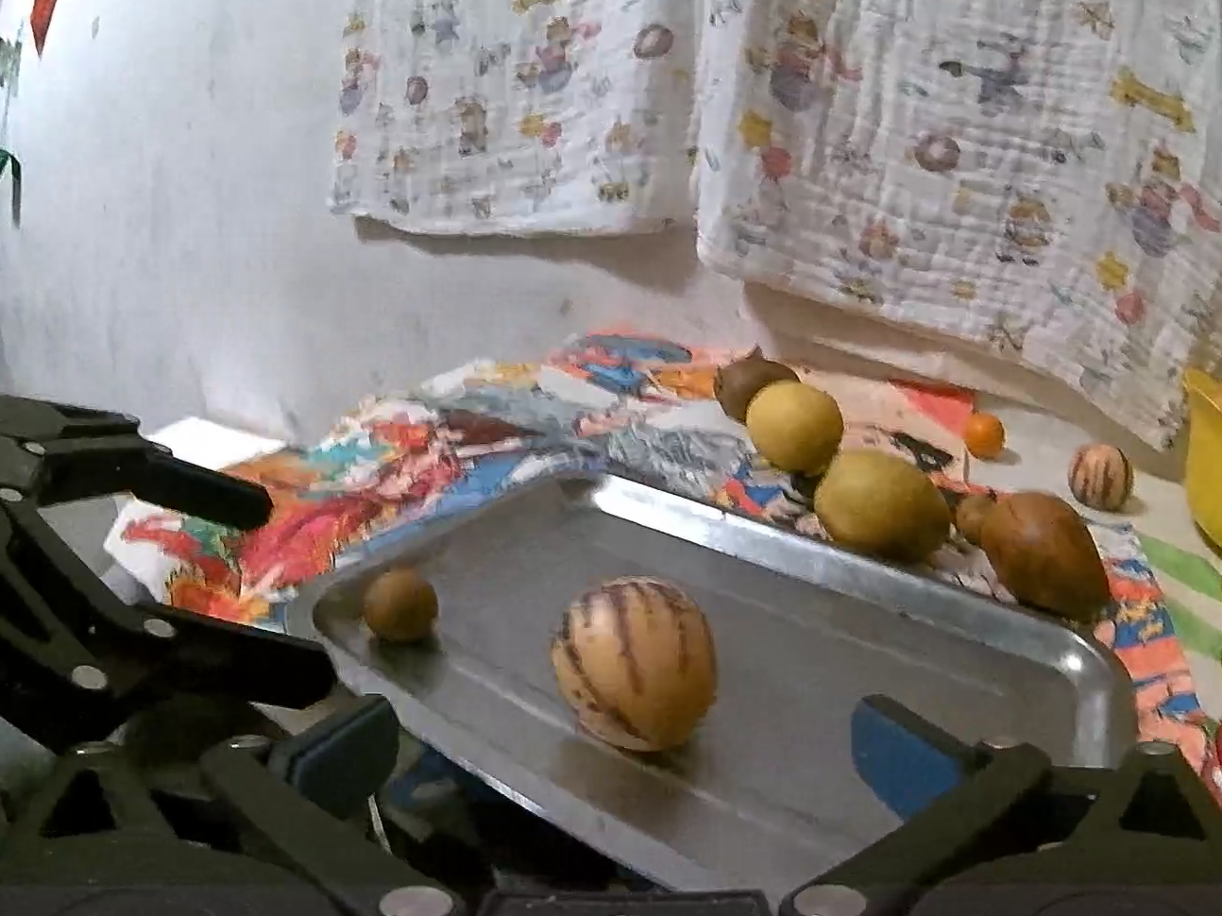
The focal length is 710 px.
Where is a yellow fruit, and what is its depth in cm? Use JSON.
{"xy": [792, 419], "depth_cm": 41.8}
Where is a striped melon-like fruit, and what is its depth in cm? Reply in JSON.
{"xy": [635, 653], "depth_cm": 20.4}
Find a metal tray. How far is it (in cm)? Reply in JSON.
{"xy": [760, 803], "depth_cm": 20.5}
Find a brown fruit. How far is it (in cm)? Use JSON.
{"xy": [1039, 547], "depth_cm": 29.3}
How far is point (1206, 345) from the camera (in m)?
0.40
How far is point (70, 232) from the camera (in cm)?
130.3
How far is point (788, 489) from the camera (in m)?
0.41
